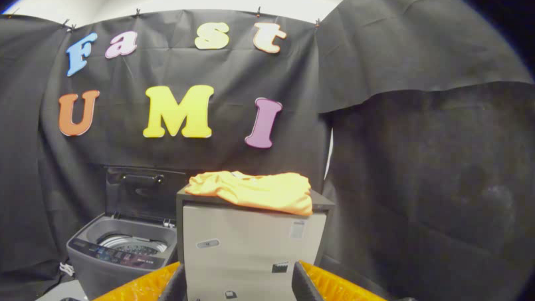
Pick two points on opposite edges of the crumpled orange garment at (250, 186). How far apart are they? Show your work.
Real size ≈ 30.7 cm
Edges: (190, 178), (312, 196)
Size in pixels = √((312 − 190)² + (196 − 178)²) = 123 px
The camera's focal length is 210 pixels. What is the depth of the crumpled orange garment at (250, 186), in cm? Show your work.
Depth = focal length × real size ÷ size in pixels = 210 × 30.7 ÷ 123 = 52.4 cm
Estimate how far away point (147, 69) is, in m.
0.935
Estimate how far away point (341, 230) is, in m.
0.943
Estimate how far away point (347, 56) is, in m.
0.651
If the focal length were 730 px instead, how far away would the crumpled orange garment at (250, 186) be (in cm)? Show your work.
Depth = focal length × real size ÷ size in pixels = 730 × 30.7 ÷ 123 = 182.2 cm
